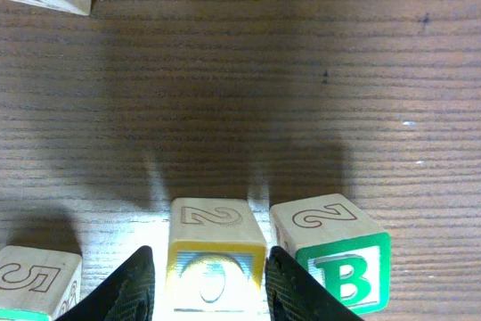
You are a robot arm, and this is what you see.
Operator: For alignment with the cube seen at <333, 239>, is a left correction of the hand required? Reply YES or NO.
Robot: NO
